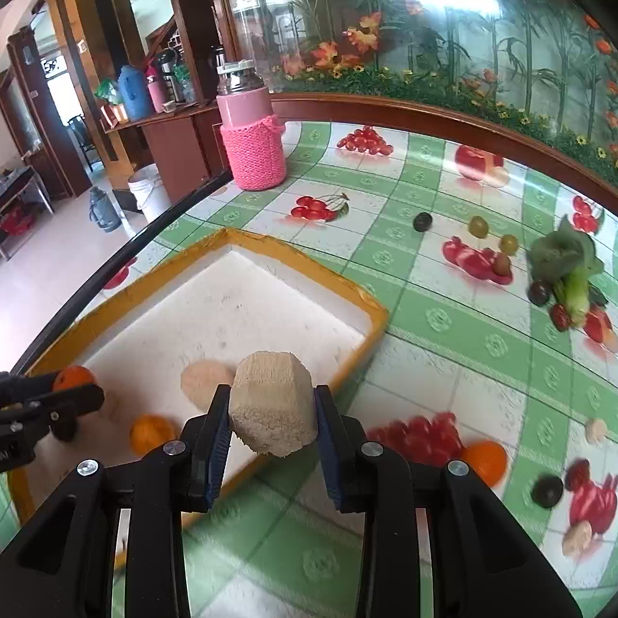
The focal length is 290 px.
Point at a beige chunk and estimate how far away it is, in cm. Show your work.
Location: (273, 415)
Edges: (229, 409), (313, 399)
Apparent size = sqrt((313 - 229)^2 + (409 - 399)^2) = 85 px
True size: about 3.1 cm
Depth = focal length * true size / apparent size = 290 * 3.1 / 85 = 10.6 cm
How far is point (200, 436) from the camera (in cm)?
8.3
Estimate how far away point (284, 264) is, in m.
0.241
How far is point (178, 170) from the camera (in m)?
1.398
